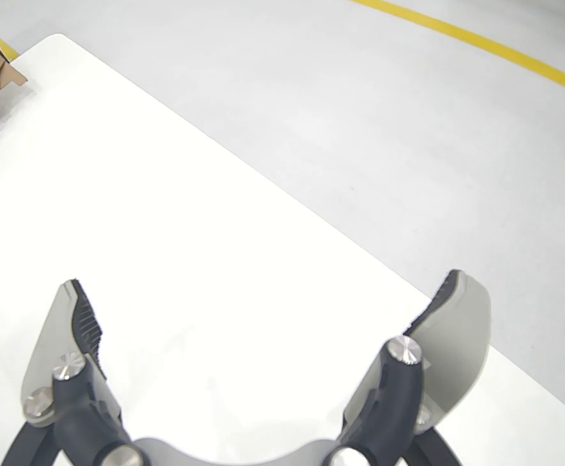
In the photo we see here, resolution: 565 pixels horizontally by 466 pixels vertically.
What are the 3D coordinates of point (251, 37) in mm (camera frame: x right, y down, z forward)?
(-157, -983, 1564)

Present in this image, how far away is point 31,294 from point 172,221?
0.613 feet

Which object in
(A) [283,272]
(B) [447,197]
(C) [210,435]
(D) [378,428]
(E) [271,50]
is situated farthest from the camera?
(E) [271,50]

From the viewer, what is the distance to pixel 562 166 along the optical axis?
3.657 ft

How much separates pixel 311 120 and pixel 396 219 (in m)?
0.544

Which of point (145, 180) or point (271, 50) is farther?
point (271, 50)

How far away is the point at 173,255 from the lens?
33.1 cm

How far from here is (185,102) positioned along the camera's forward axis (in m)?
1.356

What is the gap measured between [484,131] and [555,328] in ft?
2.420

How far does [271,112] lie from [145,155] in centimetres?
100.3

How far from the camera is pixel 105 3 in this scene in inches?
70.02

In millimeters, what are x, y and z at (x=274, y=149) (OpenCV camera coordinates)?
(-35, -328, 1211)

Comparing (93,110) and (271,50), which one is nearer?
(93,110)

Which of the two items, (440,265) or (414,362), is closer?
(414,362)

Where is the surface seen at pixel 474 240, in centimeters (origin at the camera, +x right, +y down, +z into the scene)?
(59.8, 2.3, 98.6)

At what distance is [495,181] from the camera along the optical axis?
109.3 centimetres

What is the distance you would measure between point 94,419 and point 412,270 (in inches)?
38.89

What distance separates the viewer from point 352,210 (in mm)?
1061

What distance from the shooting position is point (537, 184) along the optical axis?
3.539 feet

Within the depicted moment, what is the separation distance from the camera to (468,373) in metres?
0.072

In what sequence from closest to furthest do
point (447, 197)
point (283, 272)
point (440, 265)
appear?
point (283, 272) < point (440, 265) < point (447, 197)

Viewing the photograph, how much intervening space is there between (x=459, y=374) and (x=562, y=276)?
45.72 inches

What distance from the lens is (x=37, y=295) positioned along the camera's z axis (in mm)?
316
